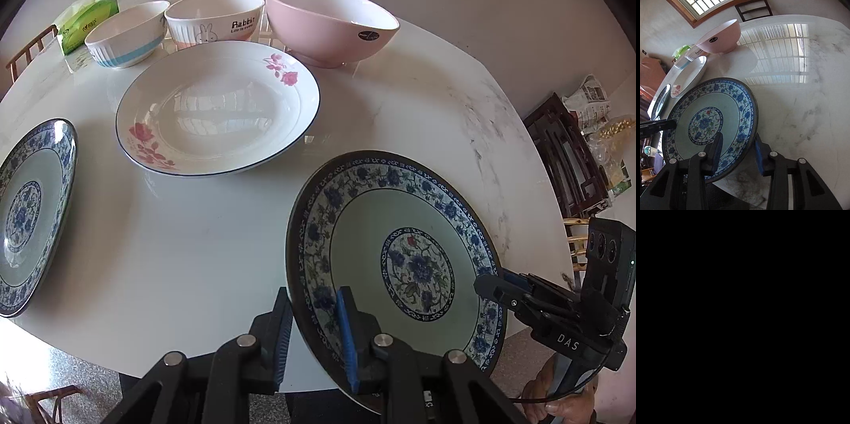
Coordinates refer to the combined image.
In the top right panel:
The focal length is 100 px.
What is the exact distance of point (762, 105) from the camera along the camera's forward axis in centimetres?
14.0

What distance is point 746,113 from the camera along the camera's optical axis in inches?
4.99

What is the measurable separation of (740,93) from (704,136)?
88 millimetres

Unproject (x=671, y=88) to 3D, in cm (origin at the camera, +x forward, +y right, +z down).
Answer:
(36.5, -34.0, -8.1)

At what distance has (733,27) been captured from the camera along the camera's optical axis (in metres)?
0.186

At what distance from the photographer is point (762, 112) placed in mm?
135

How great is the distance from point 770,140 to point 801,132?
0.041m

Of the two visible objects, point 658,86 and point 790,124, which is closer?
point 790,124

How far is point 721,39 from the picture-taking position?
195 mm

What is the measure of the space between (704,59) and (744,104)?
22.6 centimetres

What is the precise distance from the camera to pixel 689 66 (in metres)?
0.301

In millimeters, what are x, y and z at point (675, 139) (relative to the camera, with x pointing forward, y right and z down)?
(146, -130, 64)

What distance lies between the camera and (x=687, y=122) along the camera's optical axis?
0.169 metres

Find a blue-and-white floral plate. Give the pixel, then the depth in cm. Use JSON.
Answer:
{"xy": [704, 122], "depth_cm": 15.8}

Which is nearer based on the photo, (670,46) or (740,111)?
(740,111)

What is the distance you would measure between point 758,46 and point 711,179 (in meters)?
0.278

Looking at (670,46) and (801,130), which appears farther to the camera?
(670,46)

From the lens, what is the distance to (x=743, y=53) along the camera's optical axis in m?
0.228
